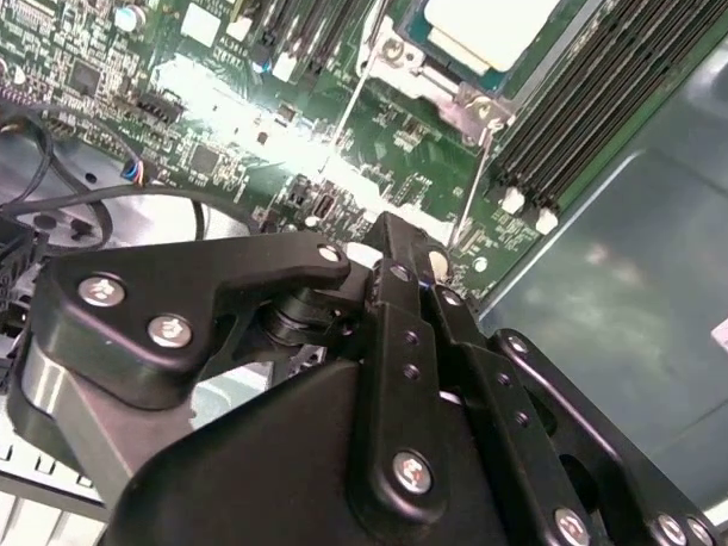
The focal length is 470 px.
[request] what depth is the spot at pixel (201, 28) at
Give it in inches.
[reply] The camera sees the spot at pixel (201, 28) at a depth of 7.5 inches.
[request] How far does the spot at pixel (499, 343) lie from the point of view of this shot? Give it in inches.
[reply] Relative to the camera, the spot at pixel (499, 343) sits at a depth of 4.7 inches.
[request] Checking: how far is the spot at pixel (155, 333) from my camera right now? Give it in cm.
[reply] The spot at pixel (155, 333) has a depth from the camera of 6.7 centimeters.
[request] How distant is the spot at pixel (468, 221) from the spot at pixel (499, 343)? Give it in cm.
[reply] The vector from the spot at pixel (499, 343) to the spot at pixel (468, 221) has a length of 13.0 centimeters.
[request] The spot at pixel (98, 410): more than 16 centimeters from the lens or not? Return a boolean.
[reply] False
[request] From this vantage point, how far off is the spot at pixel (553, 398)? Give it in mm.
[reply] Seen from the camera, the spot at pixel (553, 398) lies at a depth of 106 millimeters.
